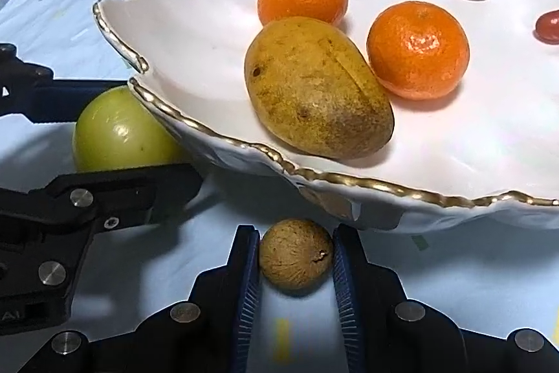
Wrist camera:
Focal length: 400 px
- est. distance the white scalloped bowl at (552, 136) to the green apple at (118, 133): 0.174 meters
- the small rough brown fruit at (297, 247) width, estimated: 0.023 meters
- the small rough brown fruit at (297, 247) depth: 0.112 meters
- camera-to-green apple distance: 0.130 meters
